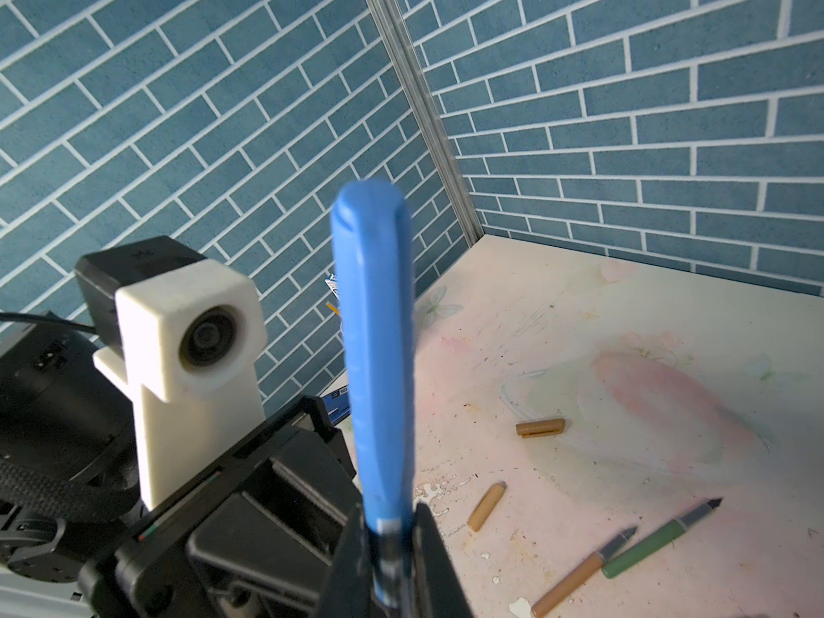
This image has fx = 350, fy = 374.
If the end effector should aim straight at the green pen at <677, 526>, what in-plane move is needed? In centimetres, please. Count right and up as positive.
[26.9, -21.0]
camera image wise should i go up or down to be aiming at the blue pen at <389, 439>
up
Tell me the sideways offset of the blue pen at <389, 439> relative to the end effector. In centimetres, please. Count right as positive.
0.1
